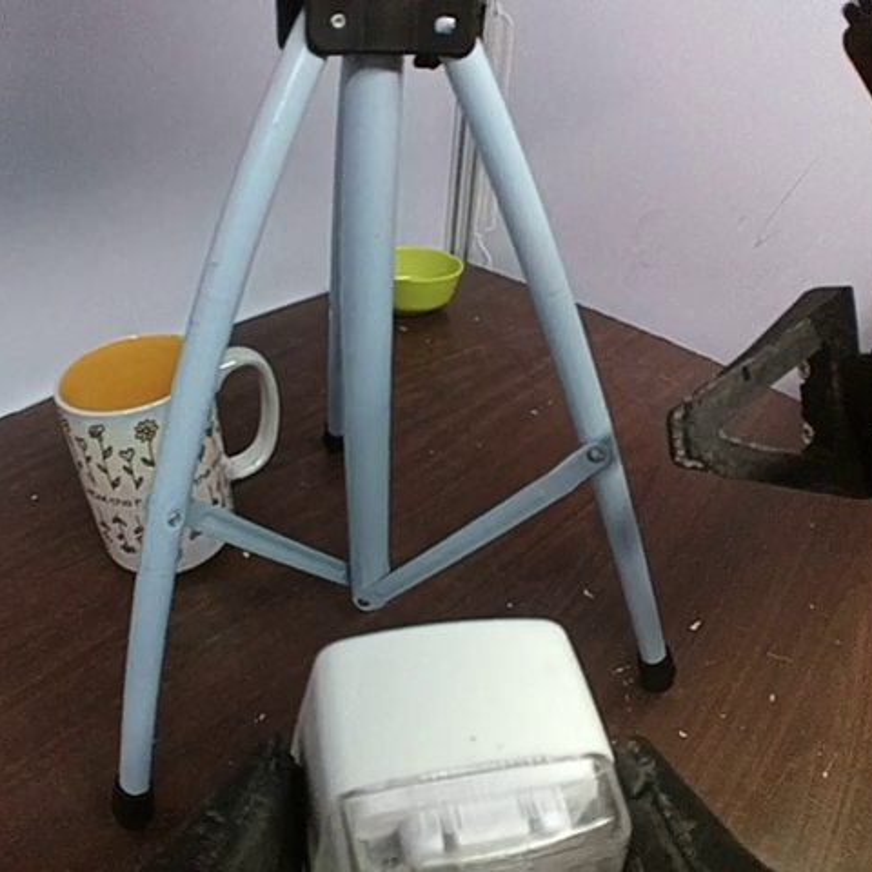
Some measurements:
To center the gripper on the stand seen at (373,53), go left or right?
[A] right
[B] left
B
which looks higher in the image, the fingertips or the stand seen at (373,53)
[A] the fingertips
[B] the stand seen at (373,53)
B
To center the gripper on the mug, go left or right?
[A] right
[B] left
B
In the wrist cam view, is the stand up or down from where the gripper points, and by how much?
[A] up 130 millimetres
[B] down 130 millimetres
A
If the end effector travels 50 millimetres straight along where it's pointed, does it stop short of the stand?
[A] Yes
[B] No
A
